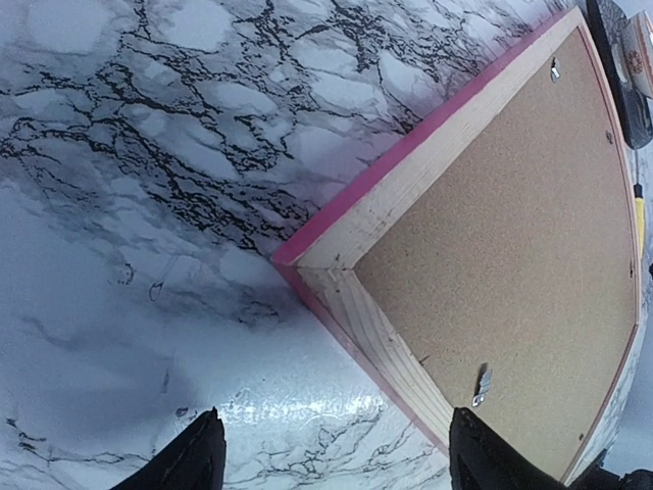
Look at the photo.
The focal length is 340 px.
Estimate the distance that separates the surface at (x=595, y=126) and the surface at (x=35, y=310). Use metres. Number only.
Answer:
0.355
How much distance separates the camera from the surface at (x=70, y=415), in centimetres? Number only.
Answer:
8.0
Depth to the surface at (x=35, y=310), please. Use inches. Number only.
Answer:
2.9
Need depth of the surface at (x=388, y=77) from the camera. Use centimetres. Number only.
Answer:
12.6
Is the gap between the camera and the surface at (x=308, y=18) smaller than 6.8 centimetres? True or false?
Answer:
false
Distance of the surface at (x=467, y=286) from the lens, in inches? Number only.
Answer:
5.5
